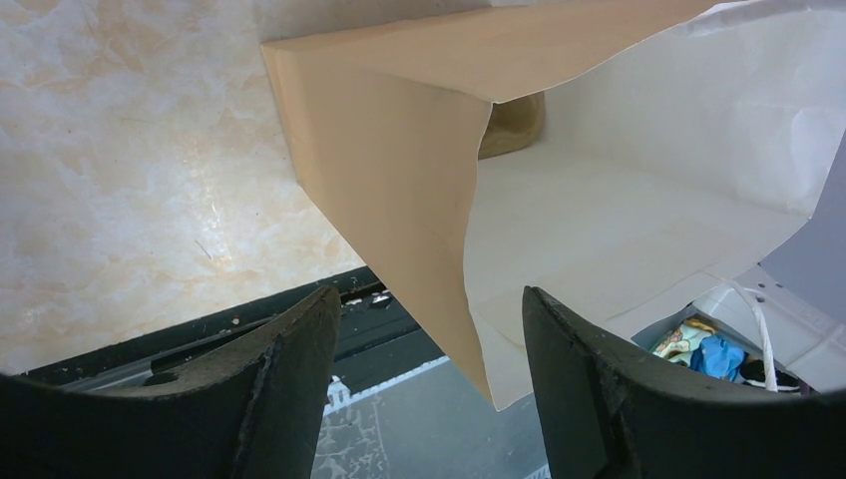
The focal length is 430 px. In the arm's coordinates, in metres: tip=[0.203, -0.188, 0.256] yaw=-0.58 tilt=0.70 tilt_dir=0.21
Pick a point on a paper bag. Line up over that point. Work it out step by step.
Paper bag: pixel (664, 182)
Spot straight below the gripper: (430, 295)
Gap right in the image ≈ 0.210 m
Gap up in the image ≈ 0.002 m
Image right, in the arm's axes = (cos(yaw), sin(yaw)) = (cos(-0.58), sin(-0.58)) = (0.836, -0.548)
Image up, in the arm's axes = (-sin(yaw), cos(yaw)) = (0.548, 0.836)
Move = gap right × image right + gap up × image up = 0.210 × (0.836, -0.548) + 0.002 × (0.548, 0.836) = (0.177, -0.113) m
New position = tip + move = (0.203, -0.188) + (0.177, -0.113) = (0.380, -0.301) m
Distance to move = √(0.177² + (-0.113)²) = 0.210 m
Lined up already (within 0.02 m)? 0.210 ≥ 0.02, so no
